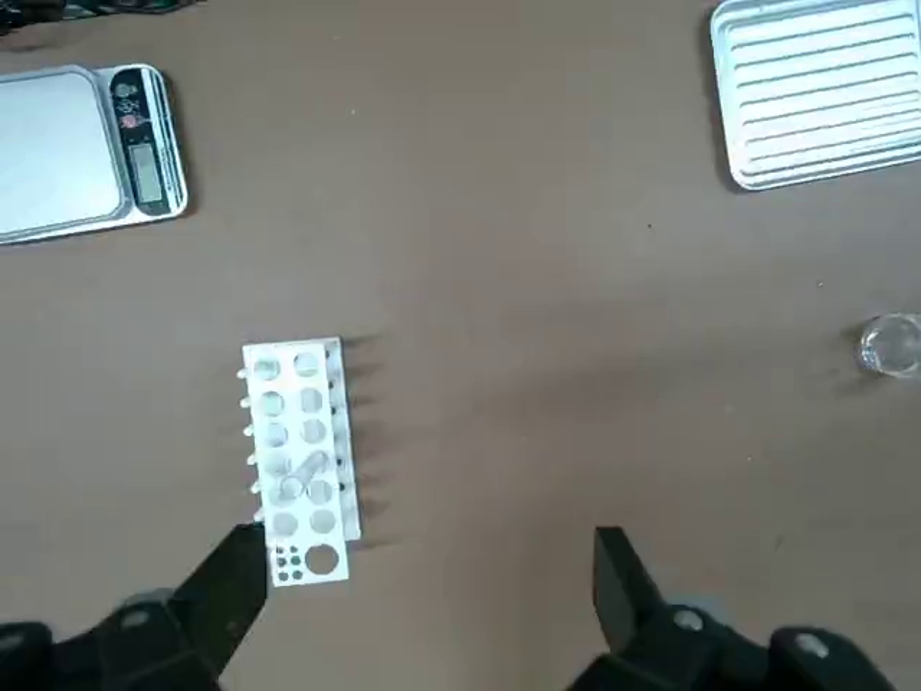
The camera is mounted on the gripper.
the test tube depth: 51 cm
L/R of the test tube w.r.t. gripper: Left
